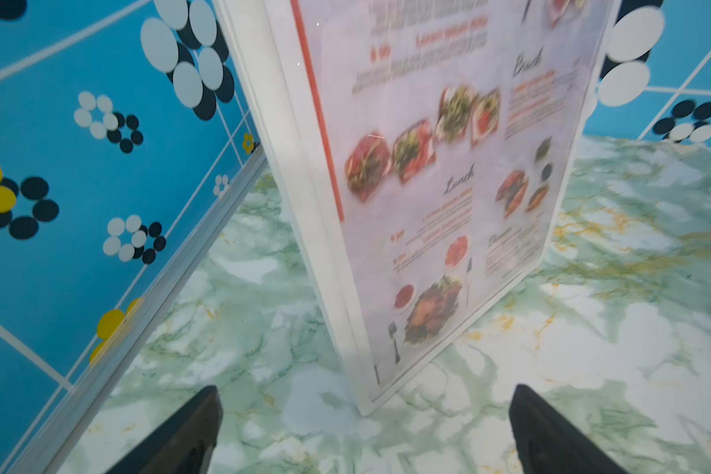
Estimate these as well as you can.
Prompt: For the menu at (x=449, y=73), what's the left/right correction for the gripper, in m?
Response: right 0.042 m

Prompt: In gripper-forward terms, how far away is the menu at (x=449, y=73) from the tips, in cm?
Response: approximately 9.3 cm

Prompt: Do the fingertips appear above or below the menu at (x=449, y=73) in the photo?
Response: below

